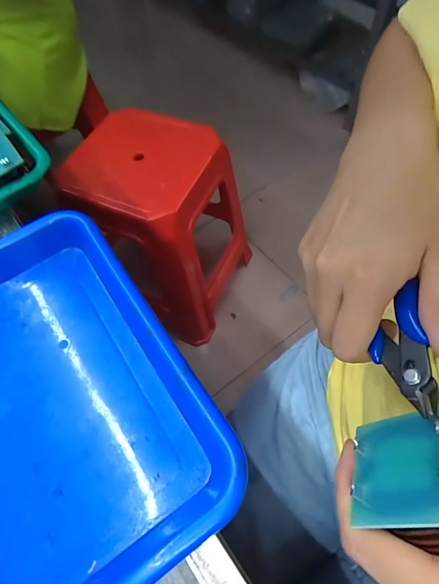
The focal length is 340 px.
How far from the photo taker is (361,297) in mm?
156

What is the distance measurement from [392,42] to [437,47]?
4.2 centimetres

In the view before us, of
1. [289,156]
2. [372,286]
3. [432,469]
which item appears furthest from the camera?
[289,156]

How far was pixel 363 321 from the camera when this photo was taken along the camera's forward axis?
15.9 cm

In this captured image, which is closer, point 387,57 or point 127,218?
point 387,57

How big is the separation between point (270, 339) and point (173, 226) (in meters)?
0.495

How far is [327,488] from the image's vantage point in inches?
11.67

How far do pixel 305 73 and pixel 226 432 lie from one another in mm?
2022

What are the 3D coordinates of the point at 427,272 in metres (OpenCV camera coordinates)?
(0.092, -0.009, 0.148)

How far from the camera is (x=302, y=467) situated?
1.015 ft

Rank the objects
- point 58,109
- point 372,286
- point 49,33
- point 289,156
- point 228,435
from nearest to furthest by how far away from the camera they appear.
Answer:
point 372,286 → point 228,435 → point 58,109 → point 49,33 → point 289,156

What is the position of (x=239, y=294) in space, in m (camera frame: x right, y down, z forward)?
(0.066, 0.010, 1.109)

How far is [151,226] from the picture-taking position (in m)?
0.655

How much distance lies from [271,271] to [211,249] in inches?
8.67

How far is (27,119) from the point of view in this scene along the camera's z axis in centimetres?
87.2

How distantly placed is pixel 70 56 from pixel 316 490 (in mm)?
1462

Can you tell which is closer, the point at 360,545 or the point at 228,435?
the point at 360,545

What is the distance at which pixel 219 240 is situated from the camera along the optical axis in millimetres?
1313

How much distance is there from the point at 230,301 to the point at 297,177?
935mm

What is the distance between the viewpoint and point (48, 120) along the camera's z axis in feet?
3.045

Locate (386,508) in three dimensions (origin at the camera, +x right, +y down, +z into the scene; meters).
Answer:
(0.063, 0.081, 0.126)

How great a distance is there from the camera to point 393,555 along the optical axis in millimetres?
119

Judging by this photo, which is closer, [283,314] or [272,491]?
[272,491]
